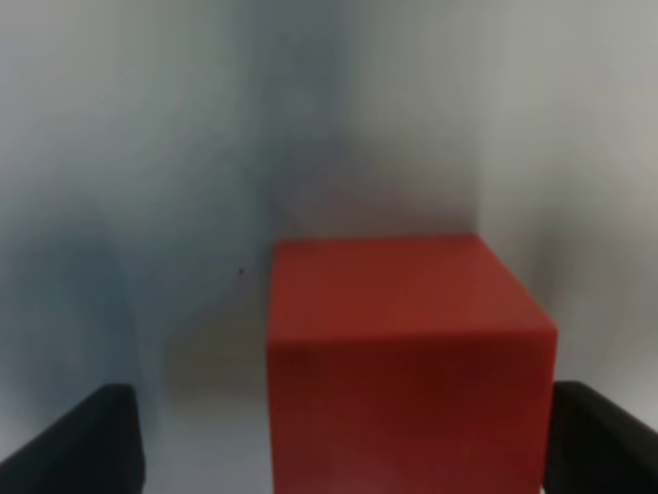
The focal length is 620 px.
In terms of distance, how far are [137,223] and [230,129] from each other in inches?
1.00

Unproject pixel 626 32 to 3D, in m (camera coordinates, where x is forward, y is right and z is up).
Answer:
(0.110, 0.051, 0.038)

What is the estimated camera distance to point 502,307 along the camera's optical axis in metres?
0.09

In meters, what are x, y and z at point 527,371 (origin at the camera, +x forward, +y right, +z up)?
(0.086, 0.027, -0.016)

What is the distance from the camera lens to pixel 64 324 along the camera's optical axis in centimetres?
12.4

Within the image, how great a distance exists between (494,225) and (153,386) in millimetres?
76

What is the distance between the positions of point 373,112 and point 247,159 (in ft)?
0.08

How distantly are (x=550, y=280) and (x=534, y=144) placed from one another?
0.03 metres

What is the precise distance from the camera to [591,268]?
4.91 inches

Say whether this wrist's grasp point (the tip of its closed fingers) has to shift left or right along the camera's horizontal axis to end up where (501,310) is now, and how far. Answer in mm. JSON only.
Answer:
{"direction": "right", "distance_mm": 21}

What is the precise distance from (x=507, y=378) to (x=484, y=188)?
43mm

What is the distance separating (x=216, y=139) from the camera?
0.370 ft

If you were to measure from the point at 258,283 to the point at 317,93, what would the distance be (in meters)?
0.04

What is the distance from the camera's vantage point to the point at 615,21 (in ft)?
0.36

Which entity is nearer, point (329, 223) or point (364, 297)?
point (364, 297)

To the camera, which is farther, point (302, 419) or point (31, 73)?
point (31, 73)

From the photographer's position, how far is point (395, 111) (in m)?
0.11

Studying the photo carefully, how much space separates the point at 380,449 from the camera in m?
0.09

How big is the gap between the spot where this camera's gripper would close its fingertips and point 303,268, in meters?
0.03

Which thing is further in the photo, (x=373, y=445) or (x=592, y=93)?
(x=592, y=93)

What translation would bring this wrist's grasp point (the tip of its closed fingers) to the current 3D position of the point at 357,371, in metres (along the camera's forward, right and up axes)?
(-0.039, 0.000, 0.014)

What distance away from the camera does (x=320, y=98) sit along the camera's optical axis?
0.11 meters

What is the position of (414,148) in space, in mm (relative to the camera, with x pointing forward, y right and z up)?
(115, 15, 19)

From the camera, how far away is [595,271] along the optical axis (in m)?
0.12
